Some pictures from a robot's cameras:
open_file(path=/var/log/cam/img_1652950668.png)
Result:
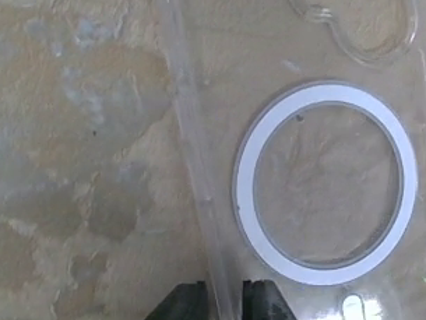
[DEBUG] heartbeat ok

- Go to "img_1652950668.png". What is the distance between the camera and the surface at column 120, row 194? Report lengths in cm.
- about 14.5 centimetres
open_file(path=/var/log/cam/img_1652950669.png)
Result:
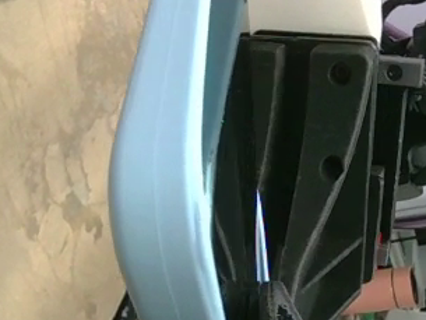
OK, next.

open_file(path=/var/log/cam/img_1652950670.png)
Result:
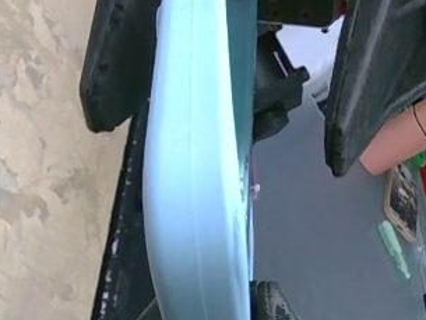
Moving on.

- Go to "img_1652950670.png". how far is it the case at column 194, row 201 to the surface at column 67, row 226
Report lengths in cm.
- about 39.8 centimetres
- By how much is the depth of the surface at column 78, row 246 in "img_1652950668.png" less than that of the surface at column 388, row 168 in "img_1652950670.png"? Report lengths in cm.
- 76.8 centimetres
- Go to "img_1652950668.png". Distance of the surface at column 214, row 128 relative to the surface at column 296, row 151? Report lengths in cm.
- about 2.4 centimetres
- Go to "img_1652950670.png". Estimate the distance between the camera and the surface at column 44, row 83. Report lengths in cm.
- about 51.2 centimetres
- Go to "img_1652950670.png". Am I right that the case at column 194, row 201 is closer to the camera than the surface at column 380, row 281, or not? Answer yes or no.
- yes
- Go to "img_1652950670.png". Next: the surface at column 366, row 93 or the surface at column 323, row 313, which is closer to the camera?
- the surface at column 366, row 93
